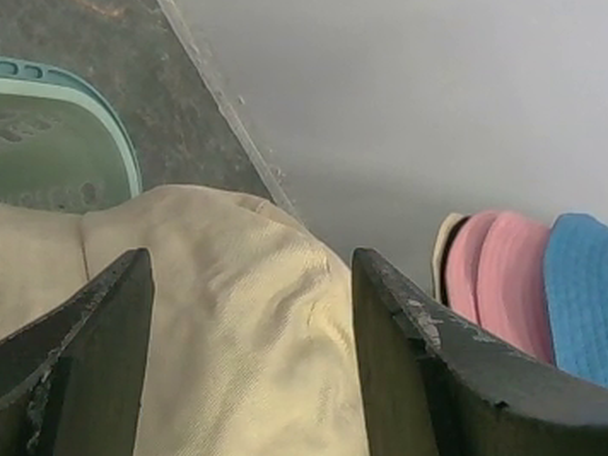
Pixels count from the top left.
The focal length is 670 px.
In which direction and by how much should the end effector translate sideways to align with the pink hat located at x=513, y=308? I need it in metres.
0.164 m right

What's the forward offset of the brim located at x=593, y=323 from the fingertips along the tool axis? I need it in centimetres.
10.3 cm

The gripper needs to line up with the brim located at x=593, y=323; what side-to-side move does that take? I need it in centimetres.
20.2 cm right

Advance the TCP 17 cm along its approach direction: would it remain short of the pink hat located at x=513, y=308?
No

